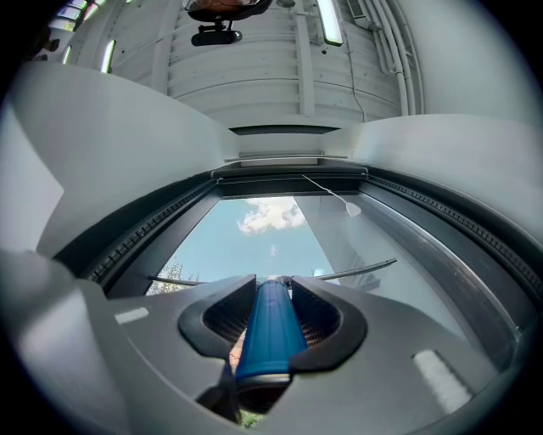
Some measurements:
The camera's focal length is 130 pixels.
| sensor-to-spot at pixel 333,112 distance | 1193 mm |
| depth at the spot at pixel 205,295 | 65 mm |
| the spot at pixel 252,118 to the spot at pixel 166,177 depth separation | 792 mm |
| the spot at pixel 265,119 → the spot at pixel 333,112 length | 851 mm |
